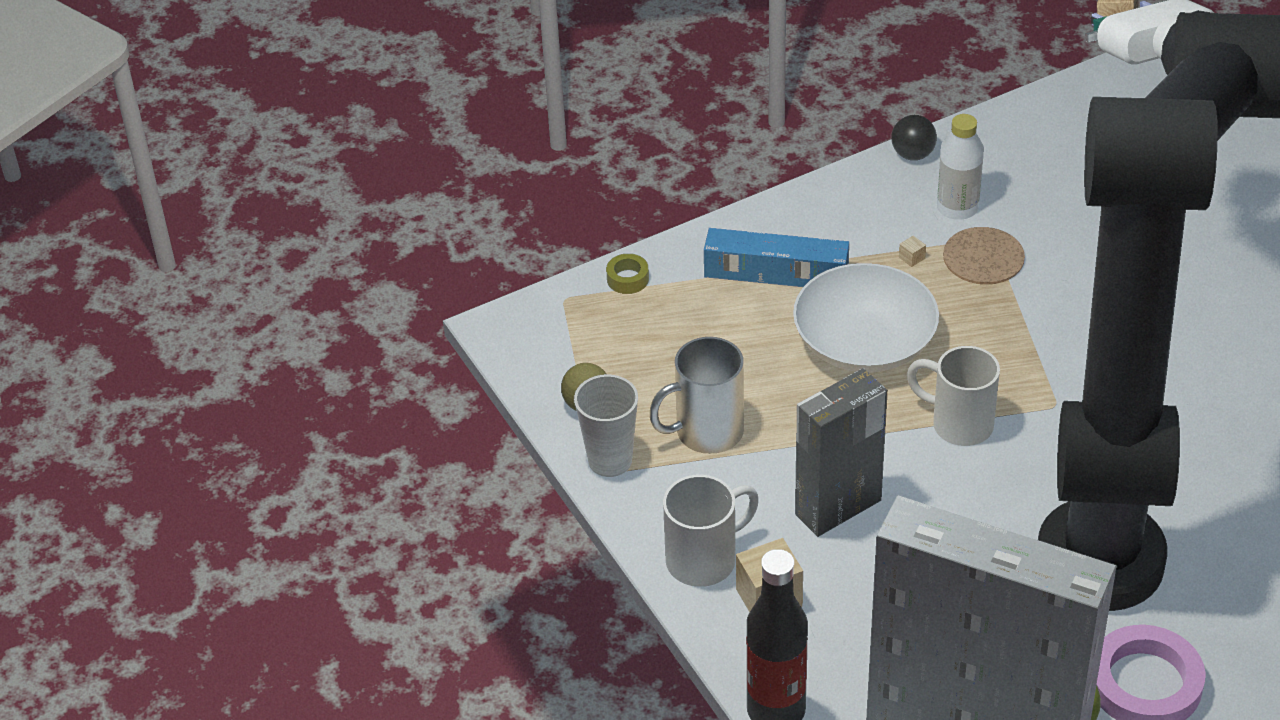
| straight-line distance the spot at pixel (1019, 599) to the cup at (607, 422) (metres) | 0.59 |
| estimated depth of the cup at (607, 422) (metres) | 2.60 |
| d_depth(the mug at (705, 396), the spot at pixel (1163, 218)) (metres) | 0.36 |
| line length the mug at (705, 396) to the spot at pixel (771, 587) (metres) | 0.38 |
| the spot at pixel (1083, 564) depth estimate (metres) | 2.17 |
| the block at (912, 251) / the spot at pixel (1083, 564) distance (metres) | 0.78 |
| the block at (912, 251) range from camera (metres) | 2.88 |
